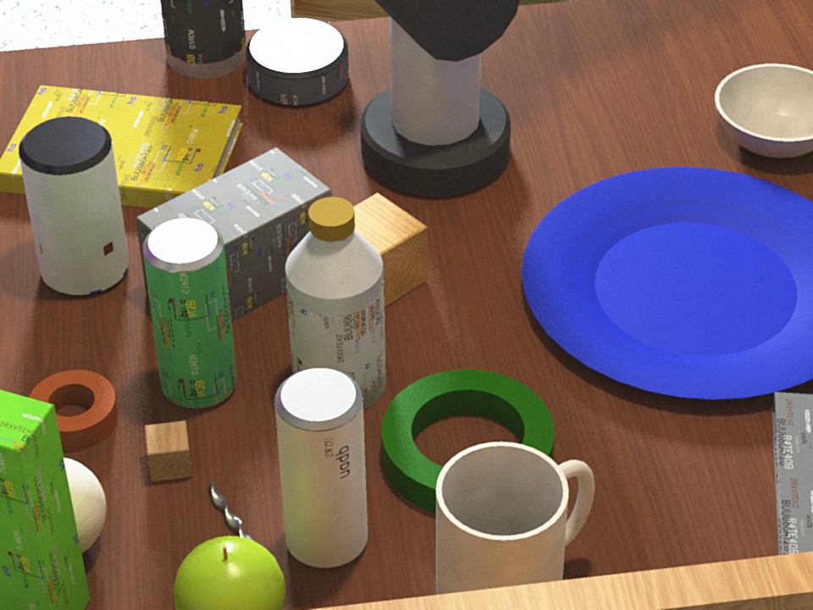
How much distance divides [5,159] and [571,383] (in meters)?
0.49

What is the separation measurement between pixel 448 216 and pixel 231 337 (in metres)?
0.25

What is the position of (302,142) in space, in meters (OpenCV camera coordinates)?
(-0.084, -0.131, 1.589)

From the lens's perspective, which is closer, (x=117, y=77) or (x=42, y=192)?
(x=42, y=192)

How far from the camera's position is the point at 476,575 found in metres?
1.16

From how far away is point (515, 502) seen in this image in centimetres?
122.0

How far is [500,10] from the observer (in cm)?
145.0

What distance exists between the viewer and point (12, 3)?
2.87 meters

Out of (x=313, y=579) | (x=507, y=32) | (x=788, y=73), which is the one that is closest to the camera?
(x=313, y=579)

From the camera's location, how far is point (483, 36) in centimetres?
145.7

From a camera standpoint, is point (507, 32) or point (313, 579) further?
point (507, 32)

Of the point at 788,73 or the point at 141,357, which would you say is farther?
the point at 788,73

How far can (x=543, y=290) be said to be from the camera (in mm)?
1434

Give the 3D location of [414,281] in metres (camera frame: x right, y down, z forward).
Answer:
(0.006, -0.017, 1.450)

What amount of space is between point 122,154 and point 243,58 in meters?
0.17

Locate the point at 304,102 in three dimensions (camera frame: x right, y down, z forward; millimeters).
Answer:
(-84, -167, 1618)

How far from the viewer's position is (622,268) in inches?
57.65

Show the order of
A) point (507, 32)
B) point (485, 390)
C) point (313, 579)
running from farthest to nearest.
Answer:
point (507, 32) → point (485, 390) → point (313, 579)

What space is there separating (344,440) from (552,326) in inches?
10.68

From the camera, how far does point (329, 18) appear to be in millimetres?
2564

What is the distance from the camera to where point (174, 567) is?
1.26m

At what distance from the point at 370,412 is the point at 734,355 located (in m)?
0.26

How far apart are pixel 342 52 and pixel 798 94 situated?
14.72 inches
